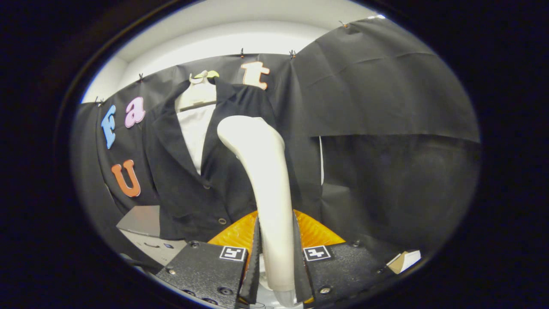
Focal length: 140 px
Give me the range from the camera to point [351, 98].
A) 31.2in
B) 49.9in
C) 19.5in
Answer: C)
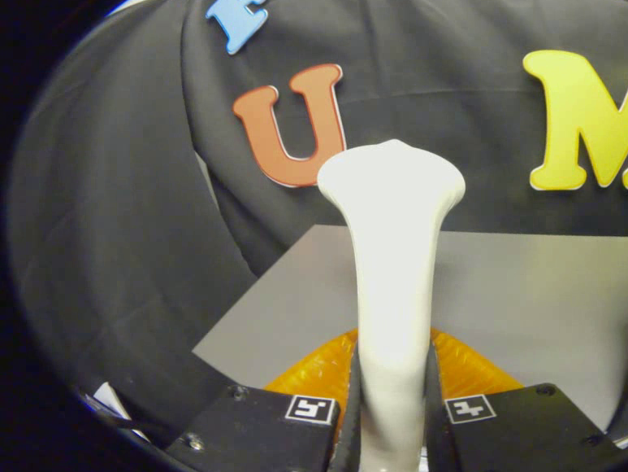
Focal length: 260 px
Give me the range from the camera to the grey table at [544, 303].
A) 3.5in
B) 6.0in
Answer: B)
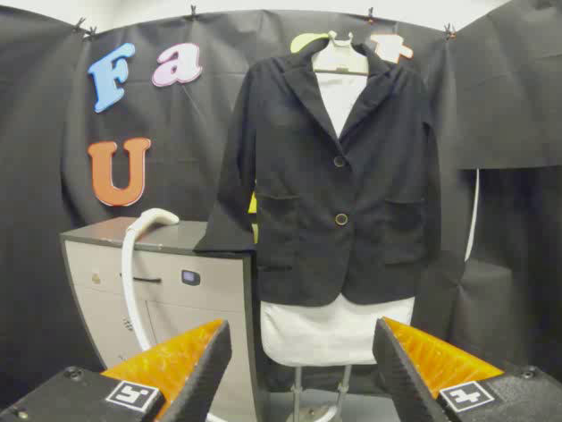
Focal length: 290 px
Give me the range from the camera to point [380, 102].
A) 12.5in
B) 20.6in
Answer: B)
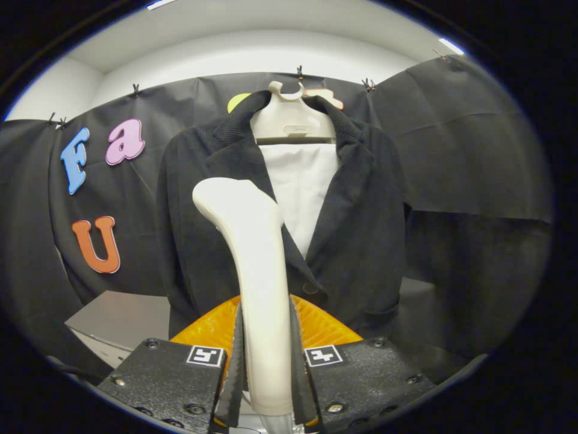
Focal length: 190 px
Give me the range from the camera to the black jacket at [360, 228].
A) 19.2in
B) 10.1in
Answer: B)
